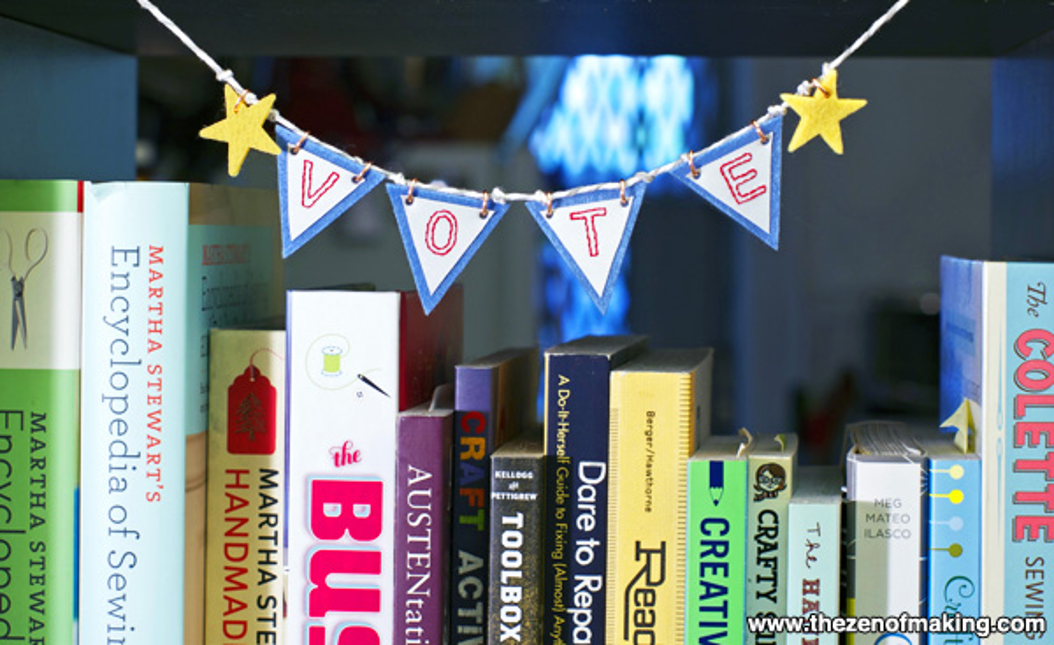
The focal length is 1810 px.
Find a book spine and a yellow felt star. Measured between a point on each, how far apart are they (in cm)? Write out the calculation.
Book spine: pixel (979, 385), depth ≈ 57.6 cm
Yellow felt star: pixel (243, 129), depth ≈ 59.8 cm
Gap in the image plane ≈ 25.2 cm
Depth gap = 59.8 - 57.6 = 2.2 cm
Straight-line distance = √(gap in the image plane² + depth gap²) = √(25.2² + 2.2²) = 25.3 cm
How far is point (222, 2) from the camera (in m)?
0.61
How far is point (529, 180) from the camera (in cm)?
73.4
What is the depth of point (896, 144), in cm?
72.7
